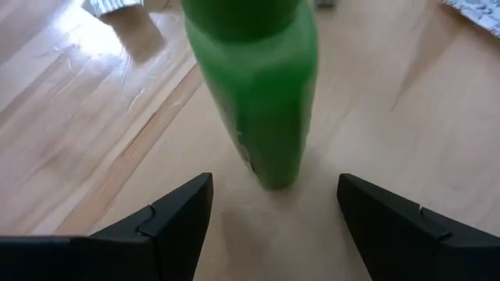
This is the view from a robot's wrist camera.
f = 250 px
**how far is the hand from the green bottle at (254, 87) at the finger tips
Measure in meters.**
Close to 0.07 meters.

